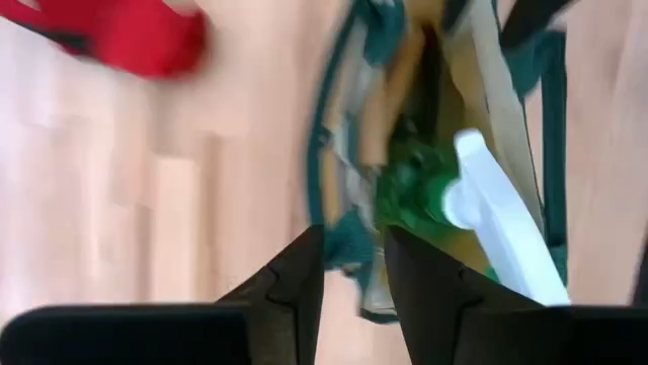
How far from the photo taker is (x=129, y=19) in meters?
0.245

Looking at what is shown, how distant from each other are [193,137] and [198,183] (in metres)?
0.043

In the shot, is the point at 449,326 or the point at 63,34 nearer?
the point at 449,326

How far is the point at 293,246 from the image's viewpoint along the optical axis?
0.287 ft

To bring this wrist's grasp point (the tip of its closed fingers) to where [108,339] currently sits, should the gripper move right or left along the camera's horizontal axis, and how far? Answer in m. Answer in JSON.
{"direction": "left", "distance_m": 0.034}

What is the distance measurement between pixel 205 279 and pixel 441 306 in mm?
304

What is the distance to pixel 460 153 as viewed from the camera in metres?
0.143

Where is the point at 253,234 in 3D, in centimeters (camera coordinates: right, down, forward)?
(-7.0, 4.7, 31.6)

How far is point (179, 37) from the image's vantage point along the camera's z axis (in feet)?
0.868

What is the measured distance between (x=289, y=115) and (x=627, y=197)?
32.4cm

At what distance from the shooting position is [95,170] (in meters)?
0.309

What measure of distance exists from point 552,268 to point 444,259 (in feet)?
0.256

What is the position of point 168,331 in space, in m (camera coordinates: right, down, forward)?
(-0.017, 0.016, 0.036)

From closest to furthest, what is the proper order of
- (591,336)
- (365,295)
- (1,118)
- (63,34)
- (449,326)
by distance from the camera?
(591,336)
(449,326)
(365,295)
(63,34)
(1,118)

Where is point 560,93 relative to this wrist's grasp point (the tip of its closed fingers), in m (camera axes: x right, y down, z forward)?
(0.125, -0.072, 0.078)

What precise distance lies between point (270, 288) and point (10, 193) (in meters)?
0.386

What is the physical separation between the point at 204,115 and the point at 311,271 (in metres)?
0.263

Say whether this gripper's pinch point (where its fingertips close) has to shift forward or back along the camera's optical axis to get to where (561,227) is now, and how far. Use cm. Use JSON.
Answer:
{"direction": "forward", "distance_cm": 7.4}

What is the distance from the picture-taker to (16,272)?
1.072 ft

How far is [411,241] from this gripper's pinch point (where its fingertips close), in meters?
0.024

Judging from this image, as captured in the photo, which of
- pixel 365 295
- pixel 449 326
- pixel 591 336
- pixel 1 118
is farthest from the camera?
pixel 1 118

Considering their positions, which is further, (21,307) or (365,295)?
(21,307)

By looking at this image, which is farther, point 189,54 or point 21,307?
point 21,307

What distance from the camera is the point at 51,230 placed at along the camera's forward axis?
1.047ft

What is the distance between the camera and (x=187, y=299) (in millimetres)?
328

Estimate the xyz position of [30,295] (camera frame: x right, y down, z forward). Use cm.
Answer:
(-30.1, 11.2, 33.0)

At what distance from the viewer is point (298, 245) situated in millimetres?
88
